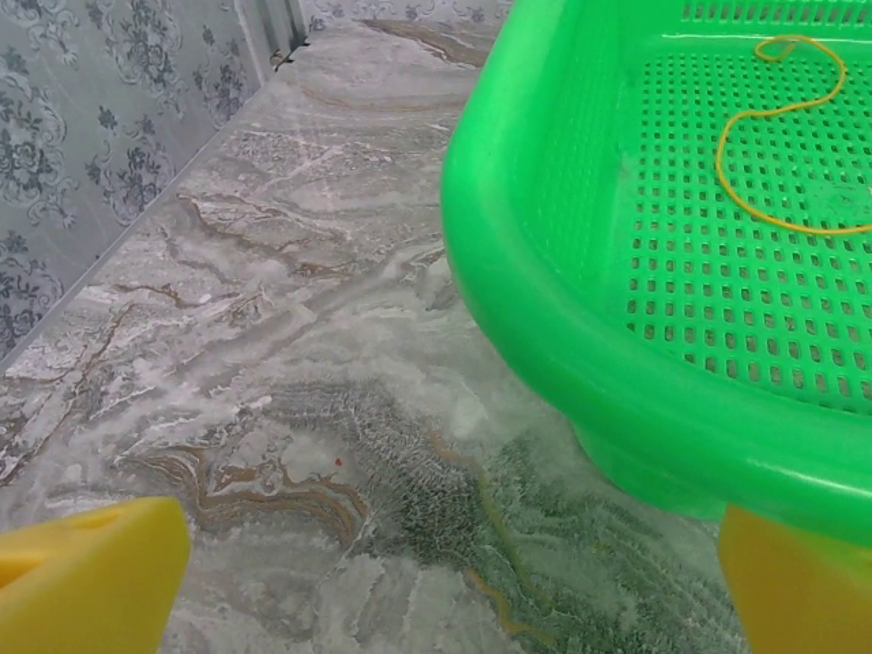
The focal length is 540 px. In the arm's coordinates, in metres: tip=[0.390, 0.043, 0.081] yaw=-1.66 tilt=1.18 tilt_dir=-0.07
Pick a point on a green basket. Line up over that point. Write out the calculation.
Green basket: pixel (545, 315)
Spot straight below the gripper: (463, 621)
Error right in the image ≈ 0.016 m
Error up in the image ≈ 0.017 m
Image right, in the arm's axes = (cos(yaw), sin(yaw)) = (cos(-1.66), sin(-1.66)) = (-0.089, -0.996)
Image up, in the arm's axes = (-sin(yaw), cos(yaw)) = (0.996, -0.089)
Move = error right × image right + error up × image up = 0.016 × (-0.089, -0.996) + 0.017 × (0.996, -0.089) = (0.016, -0.017) m
Target = tip + move = (0.390, 0.043) + (0.016, -0.017) = (0.406, 0.026) m
Distance to move = √(0.016² + (-0.017)²) = 0.023 m
Lined up before the move (within 0.02 m)? 0.023 ≥ 0.02, so no
